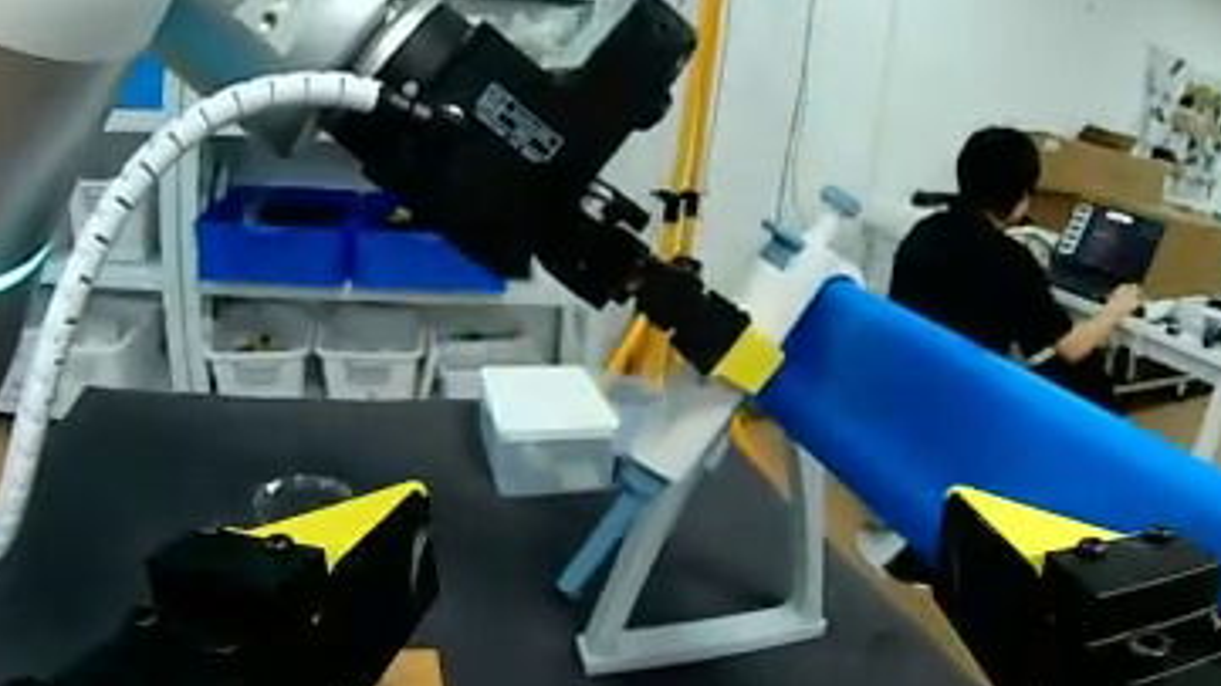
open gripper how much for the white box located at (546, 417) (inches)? 4.3 inches
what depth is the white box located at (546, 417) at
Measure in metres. 0.573 metres
